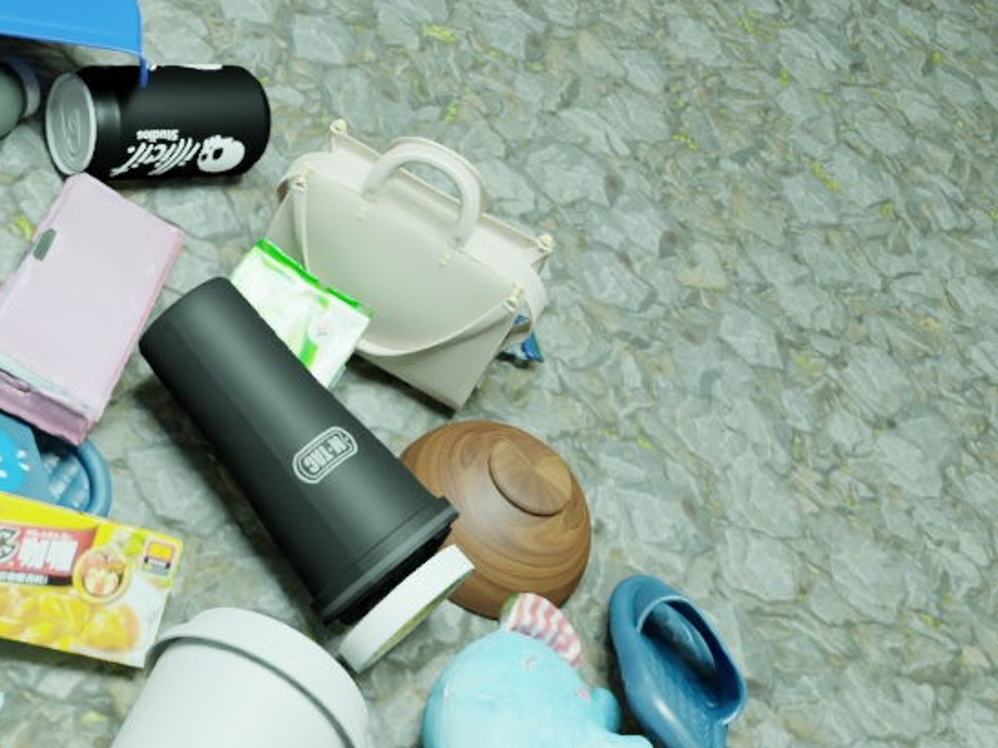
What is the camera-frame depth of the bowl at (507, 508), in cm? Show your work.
Opposite edges: (487, 420), (556, 605)
True size across the line of sight ≈ 13.0 cm
Size in the image = √((556 − 487)² + (605 − 420)²) = 197 px
Focal length ≈ 1670 px
Distance = focal length × true size / size in the image = 1670 × 13.0 / 197 = 110.2 cm
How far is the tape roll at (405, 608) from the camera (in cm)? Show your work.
Opposite edges: (344, 664), (463, 552)
True size across the line of sight ≈ 9.7 cm
Size in the image = √((463 − 344)² + (664 − 552)²) = 163 px
Distance = focal length × true size / size in the image = 1670 × 9.7 / 163 = 99.4 cm
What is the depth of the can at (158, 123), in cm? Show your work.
Opposite edges: (43, 123), (271, 123)
True size across the line of sight ≈ 16.1 cm
Size in the image = 271 − 43 = 228 px
Distance = focal length × true size / size in the image = 1670 × 16.1 / 228 = 117.9 cm
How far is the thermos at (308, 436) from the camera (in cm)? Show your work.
Opposite edges: (149, 323), (403, 581)
True size across the line of sight ≈ 22.1 cm
Size in the image = √((403 − 149)² + (581 − 323)²) = 362 px
Distance = focal length × true size / size in the image = 1670 × 22.1 / 362 = 102.0 cm
